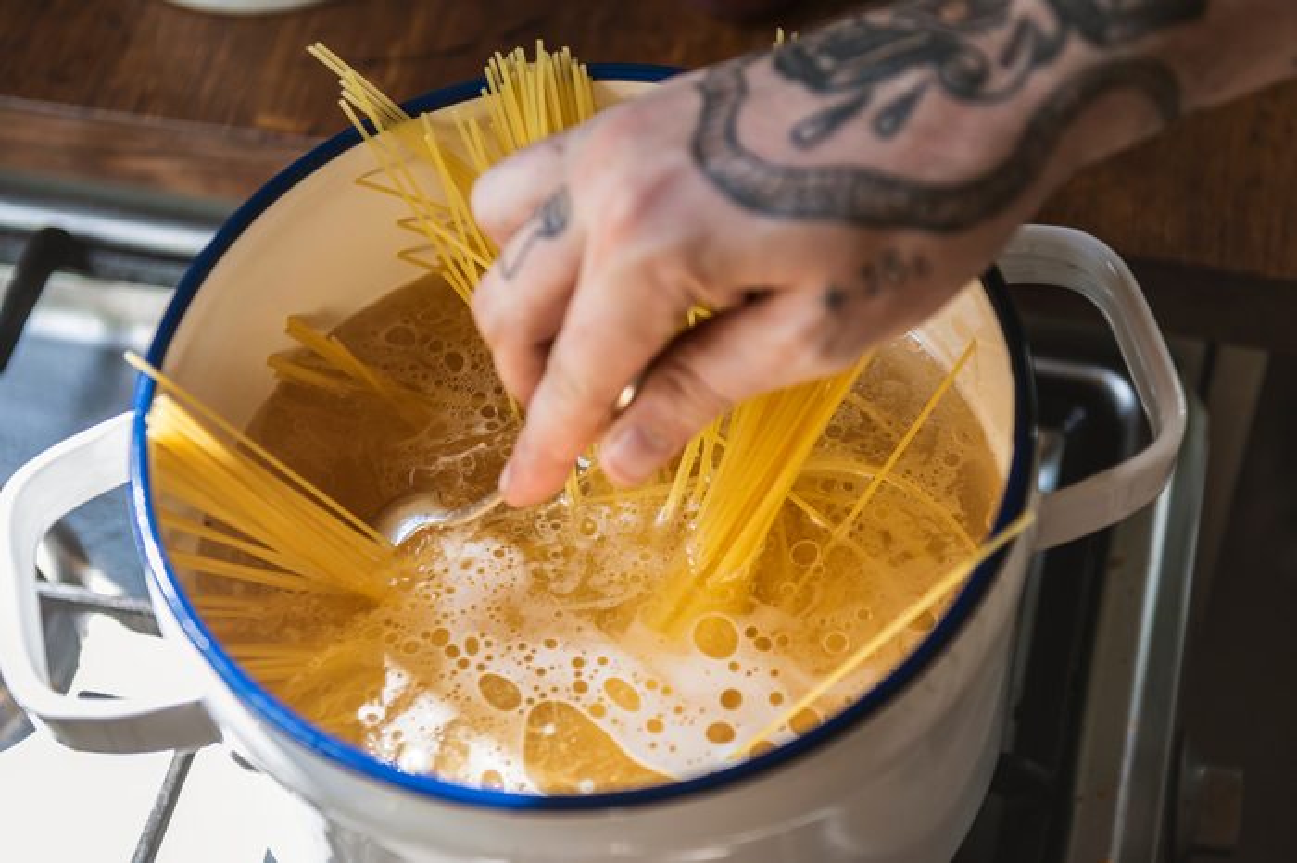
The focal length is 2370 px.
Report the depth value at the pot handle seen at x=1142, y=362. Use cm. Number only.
67.5
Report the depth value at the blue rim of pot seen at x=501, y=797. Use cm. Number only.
58.3
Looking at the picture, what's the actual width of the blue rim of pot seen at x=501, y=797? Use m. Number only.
0.221
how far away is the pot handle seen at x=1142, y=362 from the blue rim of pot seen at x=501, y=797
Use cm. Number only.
22.7
